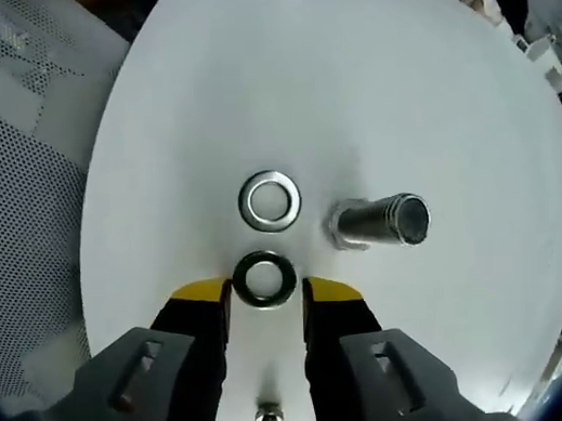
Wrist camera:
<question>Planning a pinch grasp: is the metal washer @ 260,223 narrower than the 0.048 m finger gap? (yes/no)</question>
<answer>Yes.</answer>
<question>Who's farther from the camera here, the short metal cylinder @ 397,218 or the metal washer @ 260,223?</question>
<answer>That would be the metal washer.</answer>
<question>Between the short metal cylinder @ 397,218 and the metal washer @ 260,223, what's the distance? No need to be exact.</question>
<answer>About 8 cm apart.</answer>
